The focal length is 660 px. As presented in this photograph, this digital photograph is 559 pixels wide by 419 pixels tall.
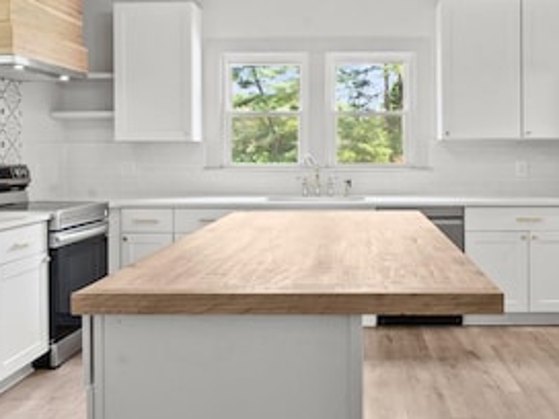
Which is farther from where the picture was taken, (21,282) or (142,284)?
(21,282)

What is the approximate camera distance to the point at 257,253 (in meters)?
1.99

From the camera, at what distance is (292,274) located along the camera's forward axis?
5.36 ft

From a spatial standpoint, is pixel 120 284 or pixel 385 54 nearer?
pixel 120 284

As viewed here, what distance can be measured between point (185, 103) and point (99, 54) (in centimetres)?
91

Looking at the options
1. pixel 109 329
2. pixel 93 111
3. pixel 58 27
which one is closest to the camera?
pixel 109 329

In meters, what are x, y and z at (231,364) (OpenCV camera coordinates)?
(-0.10, 0.34, 1.51)

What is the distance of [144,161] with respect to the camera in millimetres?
5343

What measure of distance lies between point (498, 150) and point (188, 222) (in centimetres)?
242

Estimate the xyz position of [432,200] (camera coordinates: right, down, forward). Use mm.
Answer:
(1090, -67, 4582)

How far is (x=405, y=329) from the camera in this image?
4.45 metres

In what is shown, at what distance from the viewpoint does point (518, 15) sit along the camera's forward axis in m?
4.63

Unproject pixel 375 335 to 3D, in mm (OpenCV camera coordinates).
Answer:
(640, 826, 4345)

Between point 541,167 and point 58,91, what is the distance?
383 cm

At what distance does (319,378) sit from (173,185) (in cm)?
399

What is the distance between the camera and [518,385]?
11.0 feet

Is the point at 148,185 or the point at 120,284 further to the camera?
the point at 148,185

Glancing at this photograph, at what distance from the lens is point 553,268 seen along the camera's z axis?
4440 millimetres

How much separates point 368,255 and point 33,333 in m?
2.52

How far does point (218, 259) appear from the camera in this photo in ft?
6.20

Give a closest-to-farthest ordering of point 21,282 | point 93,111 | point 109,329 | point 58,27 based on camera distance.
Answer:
point 109,329
point 21,282
point 58,27
point 93,111

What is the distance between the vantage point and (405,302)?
1.36m

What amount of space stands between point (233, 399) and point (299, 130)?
3.91 metres
